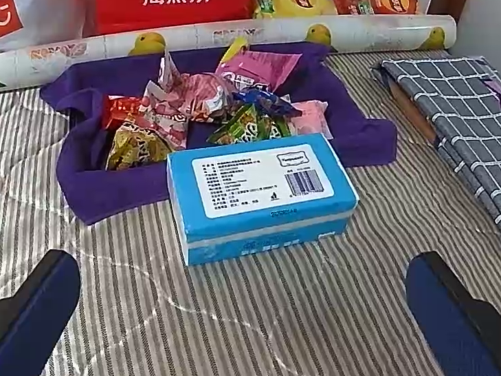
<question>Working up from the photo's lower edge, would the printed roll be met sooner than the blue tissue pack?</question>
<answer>No</answer>
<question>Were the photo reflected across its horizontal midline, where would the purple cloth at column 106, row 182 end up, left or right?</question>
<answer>Left</answer>
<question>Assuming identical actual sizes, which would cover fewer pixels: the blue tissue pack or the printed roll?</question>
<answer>The printed roll</answer>
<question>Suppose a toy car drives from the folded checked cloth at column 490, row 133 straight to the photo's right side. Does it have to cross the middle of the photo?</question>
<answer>No</answer>
